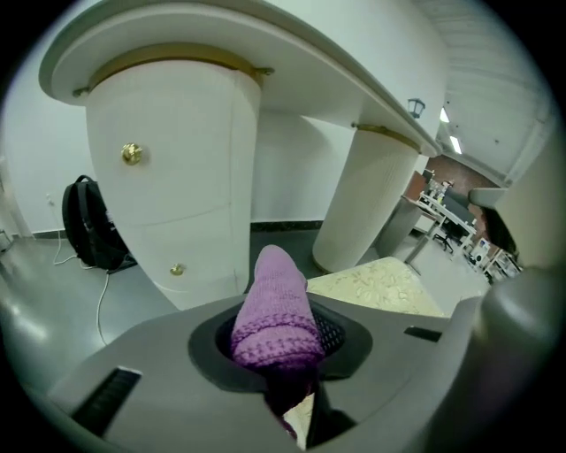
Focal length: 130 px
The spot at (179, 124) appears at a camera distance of 11.5 cm.
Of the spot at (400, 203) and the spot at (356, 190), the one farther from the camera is the spot at (400, 203).
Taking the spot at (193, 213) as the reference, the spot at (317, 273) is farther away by 52.5 cm.
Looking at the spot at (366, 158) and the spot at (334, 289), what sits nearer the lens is the spot at (334, 289).
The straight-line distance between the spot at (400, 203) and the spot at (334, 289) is 158.2 cm.
